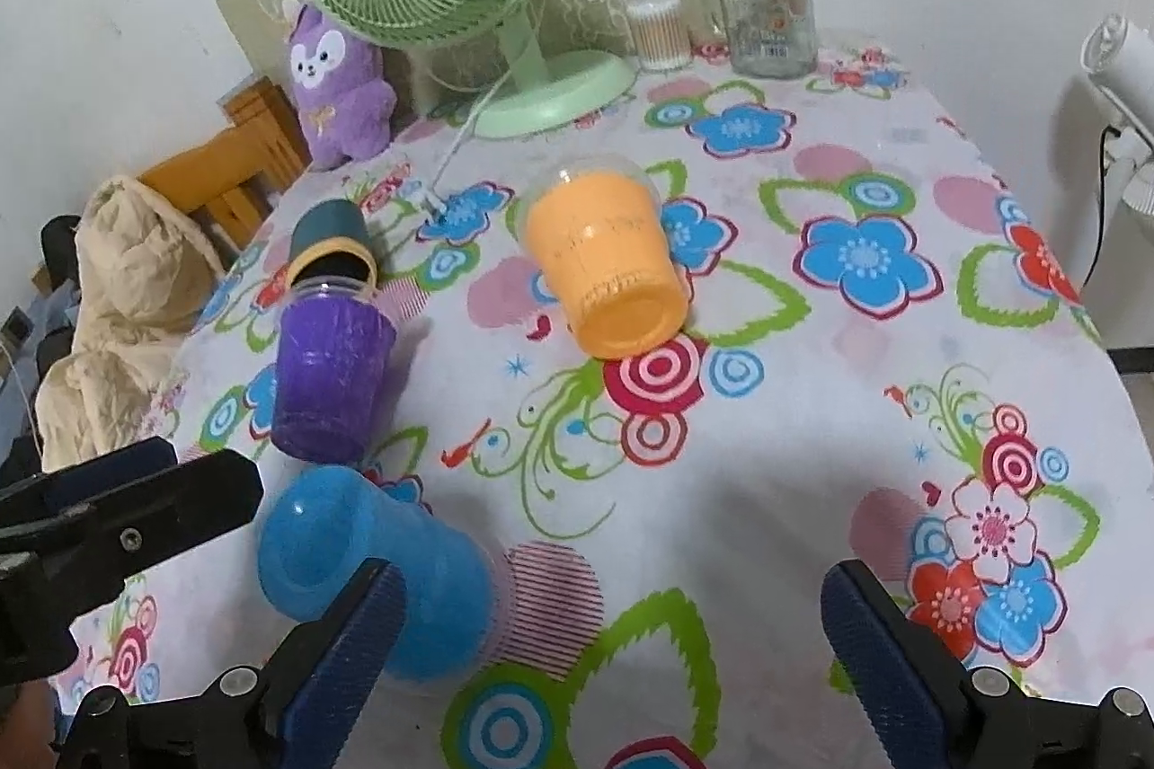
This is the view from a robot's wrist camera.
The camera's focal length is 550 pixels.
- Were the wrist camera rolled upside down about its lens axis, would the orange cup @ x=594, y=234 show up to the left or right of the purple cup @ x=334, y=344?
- left
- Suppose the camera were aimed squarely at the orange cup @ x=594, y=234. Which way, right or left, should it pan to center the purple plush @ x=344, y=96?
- left
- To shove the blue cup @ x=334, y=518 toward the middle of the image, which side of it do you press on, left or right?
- left
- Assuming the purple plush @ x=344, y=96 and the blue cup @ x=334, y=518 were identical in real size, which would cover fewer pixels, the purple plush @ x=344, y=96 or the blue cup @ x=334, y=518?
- the purple plush
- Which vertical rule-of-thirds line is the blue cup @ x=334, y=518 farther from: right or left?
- right
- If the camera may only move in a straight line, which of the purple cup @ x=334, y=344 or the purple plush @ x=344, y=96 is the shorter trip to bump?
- the purple cup
